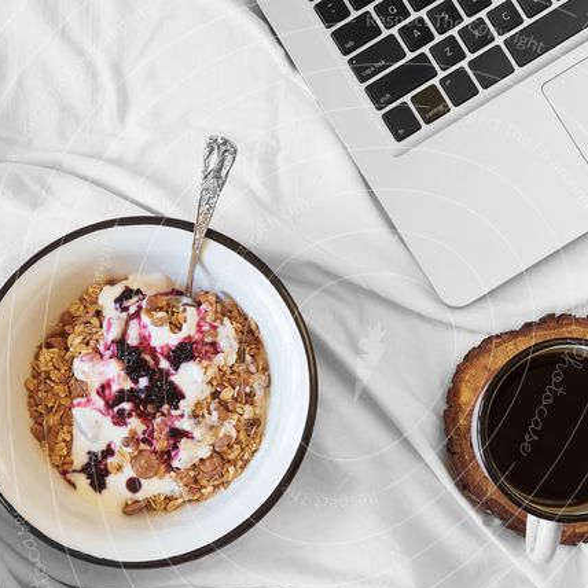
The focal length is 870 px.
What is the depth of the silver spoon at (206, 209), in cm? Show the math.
Edge pixels: (224, 135), (190, 301)
True size across the line of sight: about 9.2 cm
Size in the image = sqrt((224 - 190)^2 + (301 - 135)^2) = 169 px
Depth = focal length * true size / size in the image = 870 * 9.2 / 169 = 47.4 cm
